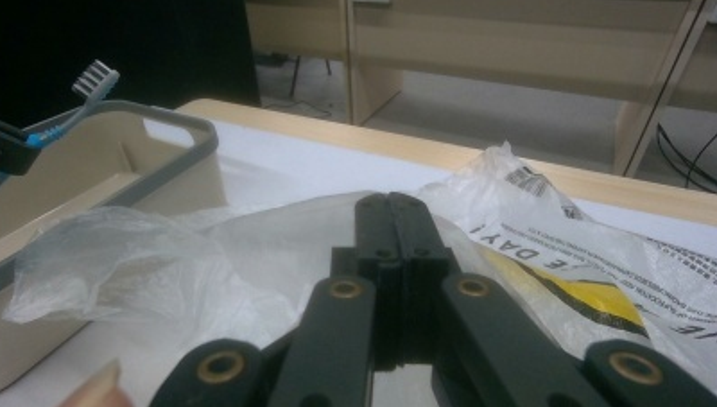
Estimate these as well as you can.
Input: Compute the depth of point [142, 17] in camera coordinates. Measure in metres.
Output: Estimated at 1.067 m.
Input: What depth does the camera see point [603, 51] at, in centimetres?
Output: Estimated at 133.7 cm.
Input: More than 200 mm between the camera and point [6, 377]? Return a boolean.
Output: true
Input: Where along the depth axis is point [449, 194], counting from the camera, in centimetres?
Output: It's about 36.8 cm away.
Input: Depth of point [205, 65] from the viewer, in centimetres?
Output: About 127.4 cm.
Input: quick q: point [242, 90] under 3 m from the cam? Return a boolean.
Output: true
